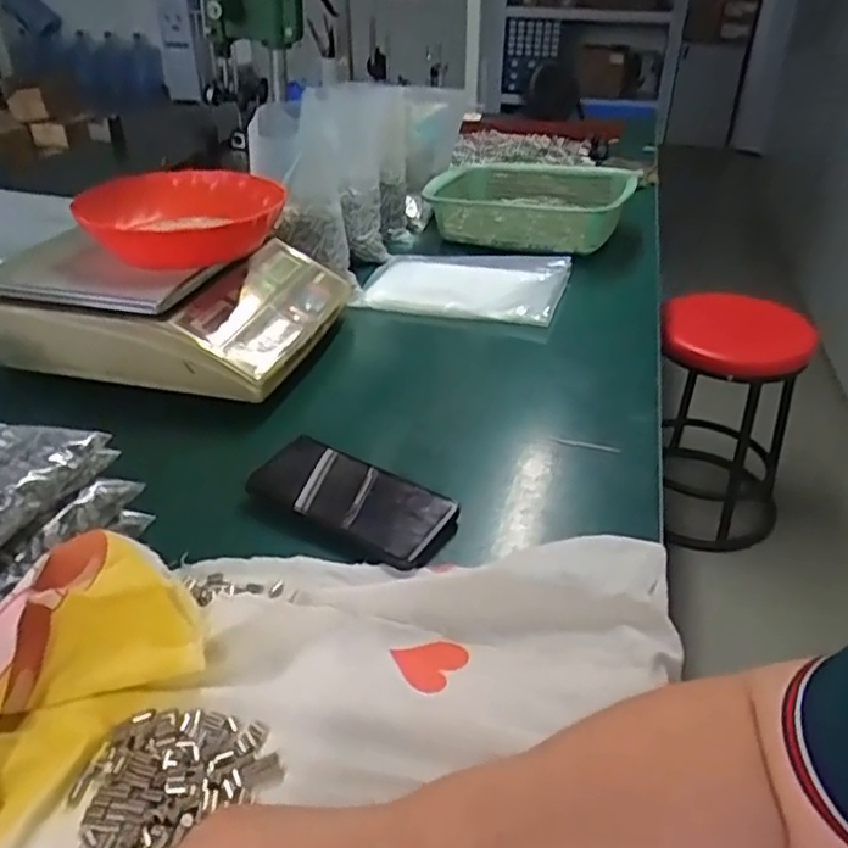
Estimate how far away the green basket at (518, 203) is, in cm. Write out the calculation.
Edge pixels: (422, 191), (628, 200)
Actual size ~ 31.6 cm
Size in the image = sqrt((628 - 422)**2 + (200 - 191)**2) = 206 px
Focal length ~ 740 px
Distance = focal length * actual size / size in the image = 740 * 31.6 / 206 = 113.5 cm
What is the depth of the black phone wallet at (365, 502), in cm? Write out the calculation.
Edge pixels: (261, 464), (443, 544)
Actual size ~ 15.6 cm
Size in the image = sqrt((443 - 261)**2 + (544 - 464)**2) = 199 px
Distance = focal length * actual size / size in the image = 740 * 15.6 / 199 = 58.0 cm
